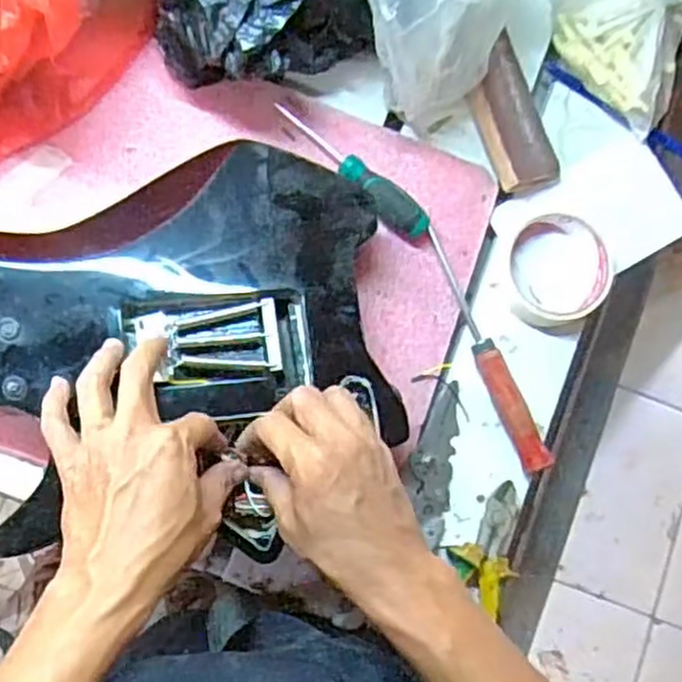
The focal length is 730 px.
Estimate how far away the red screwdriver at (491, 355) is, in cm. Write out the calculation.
Edges: (427, 235), (541, 472)
Physical size parallel to the image plane ≈ 20.1 cm
Apparent size = √((541 − 427)² + (472 − 235)²) = 263 px
Depth = focal length × physical size ÷ apparent size = 730 × 20.1 ÷ 263 = 55.8 cm
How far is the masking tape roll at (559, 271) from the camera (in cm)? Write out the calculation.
Edges: (556, 212), (556, 328)
Physical size parallel to the image plane ≈ 8.9 cm
Apparent size = 328 − 212 = 116 px
Depth = focal length × physical size ÷ apparent size = 730 × 8.9 ÷ 116 = 56.0 cm
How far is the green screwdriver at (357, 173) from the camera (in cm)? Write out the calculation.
Edges: (277, 103), (416, 242)
Physical size parallel to the image plane ≈ 15.0 cm
Apparent size = √((416 − 277)² + (242 − 103)²) = 197 px
Depth = focal length × physical size ÷ apparent size = 730 × 15.0 ÷ 197 = 55.6 cm
